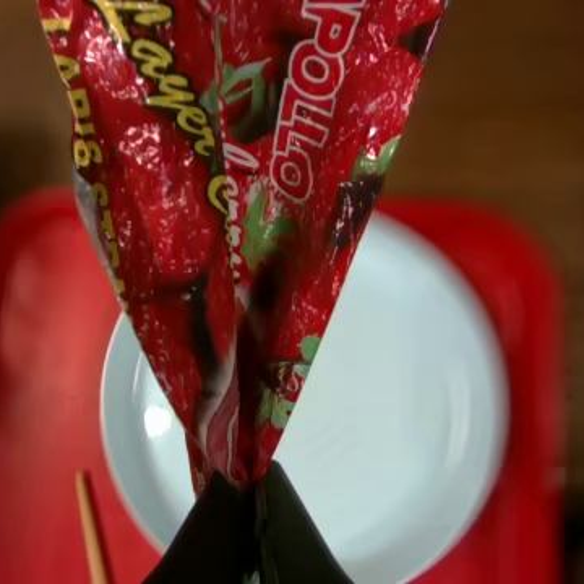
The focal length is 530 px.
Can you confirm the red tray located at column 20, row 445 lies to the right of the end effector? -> nope
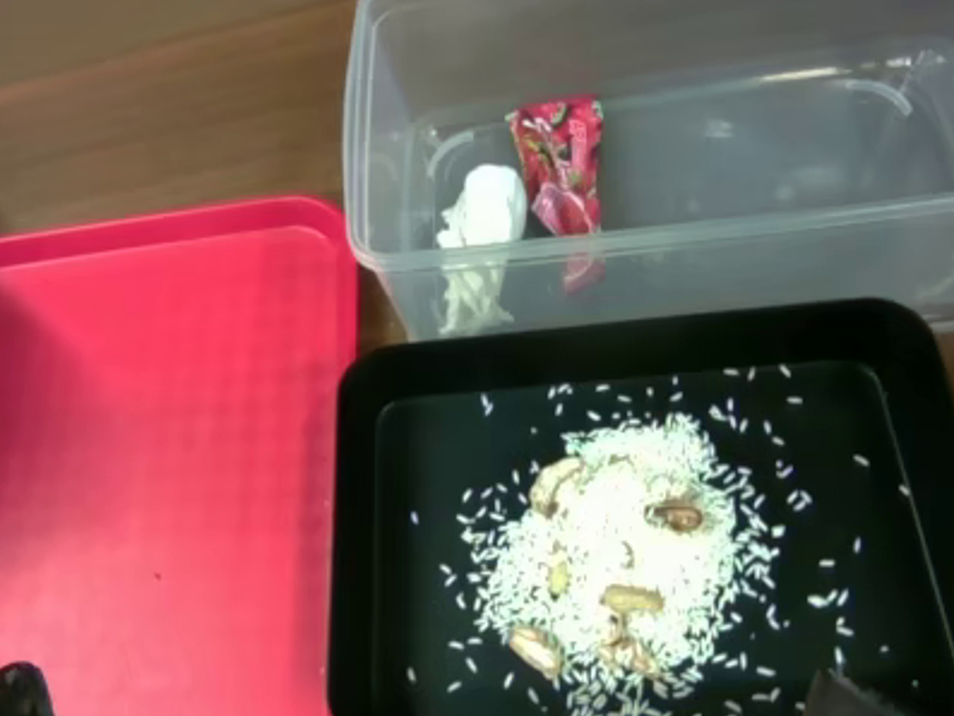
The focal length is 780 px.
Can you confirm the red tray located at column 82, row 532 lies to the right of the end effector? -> nope
